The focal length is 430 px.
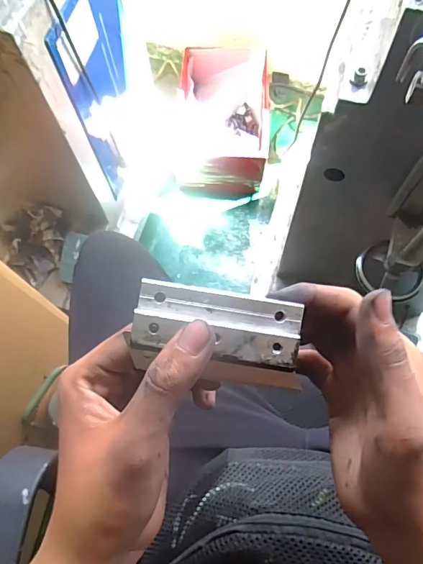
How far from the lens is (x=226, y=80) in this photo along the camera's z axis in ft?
4.033

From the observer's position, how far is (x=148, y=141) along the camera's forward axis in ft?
3.883

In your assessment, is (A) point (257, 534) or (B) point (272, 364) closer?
(B) point (272, 364)

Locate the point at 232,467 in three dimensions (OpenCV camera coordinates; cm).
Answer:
(1.8, 15.9, 36.8)

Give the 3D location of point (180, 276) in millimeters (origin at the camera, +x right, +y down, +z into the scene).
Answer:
(-84, -14, 1145)

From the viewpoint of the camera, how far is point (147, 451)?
0.186m

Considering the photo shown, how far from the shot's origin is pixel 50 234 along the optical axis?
1.015 meters

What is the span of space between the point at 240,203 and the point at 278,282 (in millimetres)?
318

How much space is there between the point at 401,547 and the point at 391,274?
0.447 meters

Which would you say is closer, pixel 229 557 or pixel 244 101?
pixel 229 557

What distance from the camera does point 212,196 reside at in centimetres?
120.0

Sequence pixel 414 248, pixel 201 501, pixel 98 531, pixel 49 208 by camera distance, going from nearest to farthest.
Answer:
pixel 98 531 < pixel 201 501 < pixel 414 248 < pixel 49 208

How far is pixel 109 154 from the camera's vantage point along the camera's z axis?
36.74 inches

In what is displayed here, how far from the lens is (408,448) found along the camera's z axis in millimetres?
184

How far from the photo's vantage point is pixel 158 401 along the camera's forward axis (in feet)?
0.615

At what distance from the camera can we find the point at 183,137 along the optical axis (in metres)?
1.199

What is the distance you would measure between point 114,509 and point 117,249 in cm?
40.9

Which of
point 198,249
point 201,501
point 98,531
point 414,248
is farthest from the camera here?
point 198,249

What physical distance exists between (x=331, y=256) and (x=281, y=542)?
69.7 cm

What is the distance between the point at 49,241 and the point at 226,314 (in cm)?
90.4

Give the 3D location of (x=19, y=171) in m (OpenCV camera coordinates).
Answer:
(-0.450, -0.258, 1.003)

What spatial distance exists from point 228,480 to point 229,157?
0.990 meters

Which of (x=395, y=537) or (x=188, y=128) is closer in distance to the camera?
(x=395, y=537)
